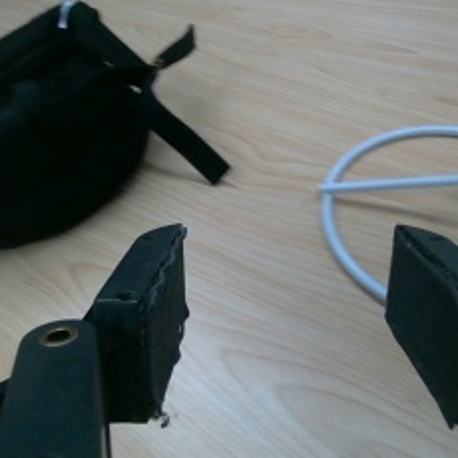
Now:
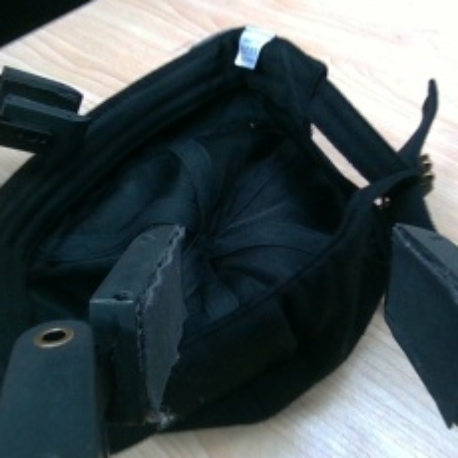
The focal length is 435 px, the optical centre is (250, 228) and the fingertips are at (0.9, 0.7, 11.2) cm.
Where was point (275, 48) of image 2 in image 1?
[77, 10]
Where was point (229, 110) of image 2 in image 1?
[68, 66]
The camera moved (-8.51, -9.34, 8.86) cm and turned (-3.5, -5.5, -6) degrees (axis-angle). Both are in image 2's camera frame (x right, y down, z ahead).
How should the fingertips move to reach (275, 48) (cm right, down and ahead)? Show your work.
Match in image 1: (77, 10)
Lens distortion: small
Without the rotation = (77, 10) rotated by (3.5, 5.5, 6) degrees = (144, -32)
Disparity in x = 144 - 275 = -131 px
Pixels from centre = 144 - 250 = -106 px
Depth = (focal length * move right - pixels from centre * move ahead) / disparity = (435 * (-8.51) - (-106) * 8.86) / (-131) = (-3701.85 - (-939.16)) / (-131) = -2762.69 / (-131) = 21.1 cm
Right of the camera = (x - centre x) * depth / focal length = (275 - 250) * 21.1 / 435 = 1.2 cm
Down from the camera = (y - centre y) * depth / focal length = (48 - 228) * 21.1 / 435 = -8.7 cm
From the fingertips = (right, down, depth) - fingertips = (1.2, -8.7, 21.1) - (0.9, 0.7, 11.2) = (0.3, -9.4, 9.9) cm
Would closing now pinch that exact spot? no
